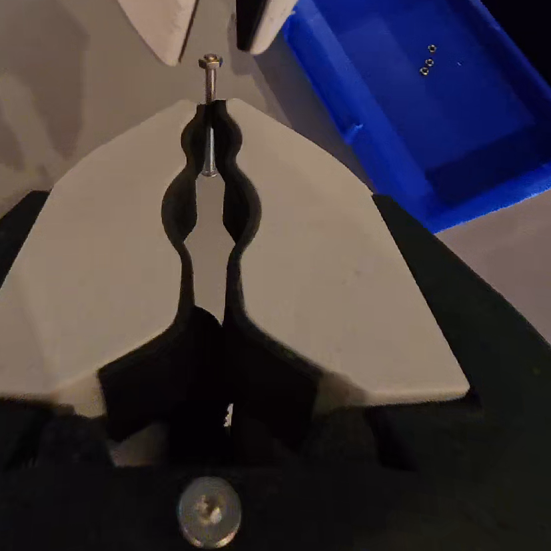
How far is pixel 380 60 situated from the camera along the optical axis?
33.4 cm

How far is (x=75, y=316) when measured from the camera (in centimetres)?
7.4

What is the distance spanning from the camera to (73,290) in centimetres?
7.7

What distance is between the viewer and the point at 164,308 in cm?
7.6

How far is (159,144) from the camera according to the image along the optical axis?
0.337ft

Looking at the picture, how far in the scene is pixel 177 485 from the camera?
58 mm

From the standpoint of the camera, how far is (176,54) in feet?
0.380

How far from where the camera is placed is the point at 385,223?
93 millimetres

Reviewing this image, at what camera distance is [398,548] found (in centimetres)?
5.7
